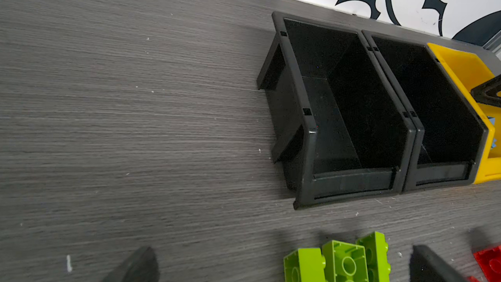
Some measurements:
If the lime green lego at (376, 246) were pushed directly away from the centre of the photo, which way would it move in the image, left or right?
Answer: right
Should the gripper head right in the camera's view if it wants to get sideways closer to the lime green lego at (376, 246)?
Answer: yes
Suppose you stand behind the camera facing the same way. Which shoulder, left or right, is the outer black bin at (345, 127) farther from?
Answer: left
Is the horizontal gap from the outer black bin at (345, 127) to the right edge bigger than half the image width?
Answer: no
